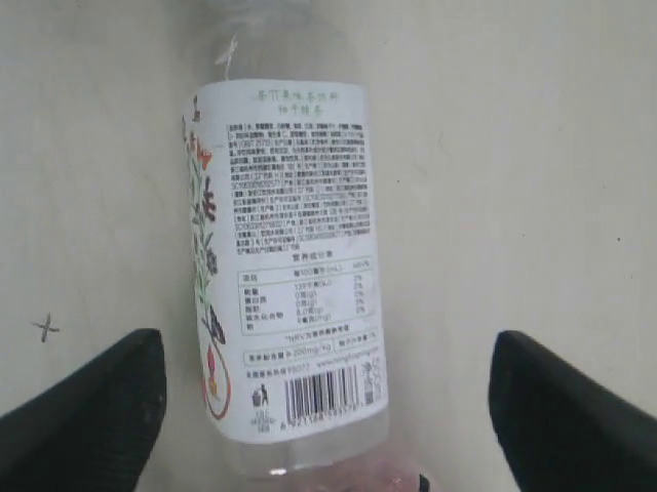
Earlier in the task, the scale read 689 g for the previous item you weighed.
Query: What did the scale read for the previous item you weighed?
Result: The scale read 689 g for the previous item.
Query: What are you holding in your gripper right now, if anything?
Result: Nothing, it looks empty
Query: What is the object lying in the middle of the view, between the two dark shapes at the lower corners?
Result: A clear plastic drink bottle
Query: Estimate the distance from the camera to the white label at (293, 268). Round it.
Result: 0.15 meters
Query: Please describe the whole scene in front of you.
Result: A clear plastic bottle with a white printed label lies on a plain, pale surface that has a small dark cross mark on the left. The label carries Chinese text, a nutrition table, a barcode and a colourful plant design along its left edge. Two dark, blurry gripper fingertips show at the lower left and lower right.
